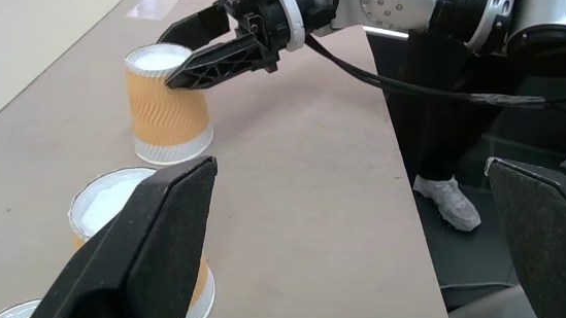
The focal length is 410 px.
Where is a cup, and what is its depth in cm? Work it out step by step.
Position in the image: (173, 131)
Edge pixels: (131, 111), (203, 95)
Apparent size = sqrt((203 - 131)^2 + (111 - 95)^2) = 74 px
Physical size: about 5.9 cm
Depth = focal length * physical size / apparent size = 410 * 5.9 / 74 = 32.7 cm
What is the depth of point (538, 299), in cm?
8.0
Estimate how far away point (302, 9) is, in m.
0.344
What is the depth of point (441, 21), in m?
0.353
